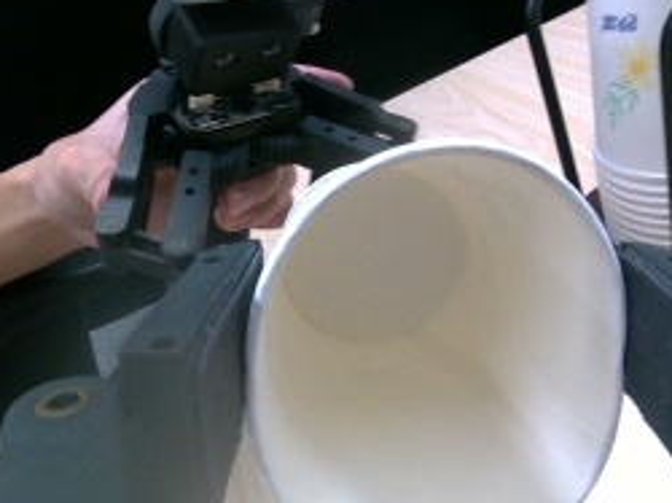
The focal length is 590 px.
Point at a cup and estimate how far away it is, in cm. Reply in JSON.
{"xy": [439, 313], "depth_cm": 15.3}
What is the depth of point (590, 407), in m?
0.098
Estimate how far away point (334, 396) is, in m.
0.124
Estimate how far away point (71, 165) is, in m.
0.261
